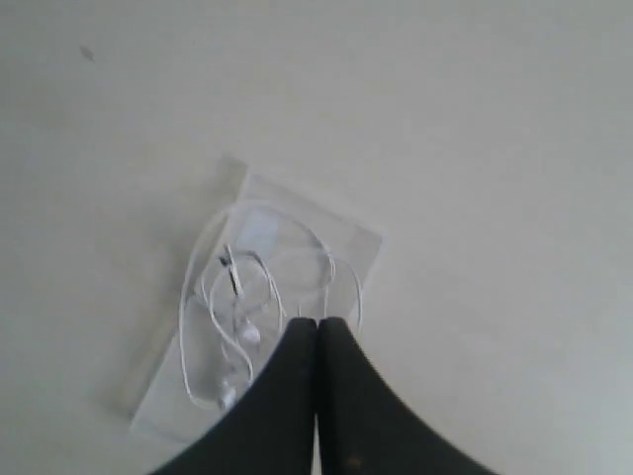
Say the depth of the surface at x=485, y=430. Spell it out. Thirty-five centimetres
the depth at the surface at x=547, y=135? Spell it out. Thirty-seven centimetres
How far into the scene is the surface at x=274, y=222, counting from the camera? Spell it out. Thirty-five centimetres
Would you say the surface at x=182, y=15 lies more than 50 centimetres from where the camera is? No
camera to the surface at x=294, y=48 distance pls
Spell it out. Thirty-six centimetres
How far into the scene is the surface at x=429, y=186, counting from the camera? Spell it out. Thirty-six centimetres
